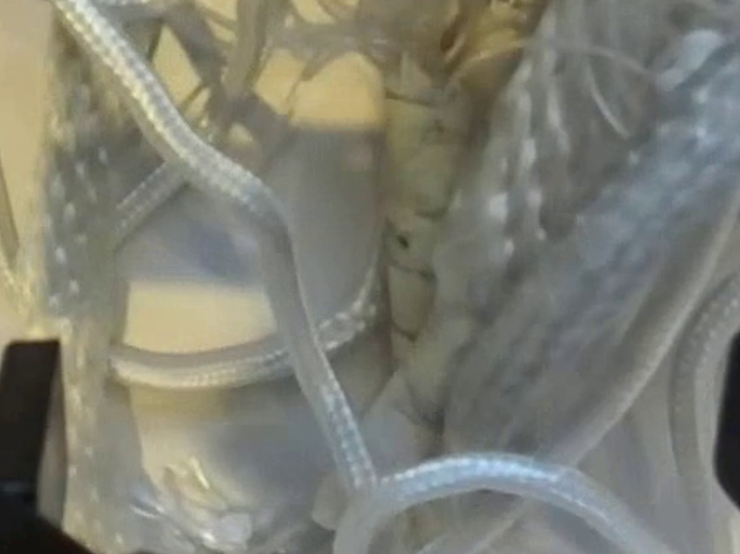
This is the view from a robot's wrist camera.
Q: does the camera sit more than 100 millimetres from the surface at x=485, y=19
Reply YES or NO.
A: YES
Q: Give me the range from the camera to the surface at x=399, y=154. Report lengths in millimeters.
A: 232 millimetres
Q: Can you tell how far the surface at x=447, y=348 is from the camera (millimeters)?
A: 228 millimetres
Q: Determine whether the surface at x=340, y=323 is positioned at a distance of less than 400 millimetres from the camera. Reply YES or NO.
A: YES
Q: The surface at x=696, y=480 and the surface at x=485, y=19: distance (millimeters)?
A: 99 millimetres
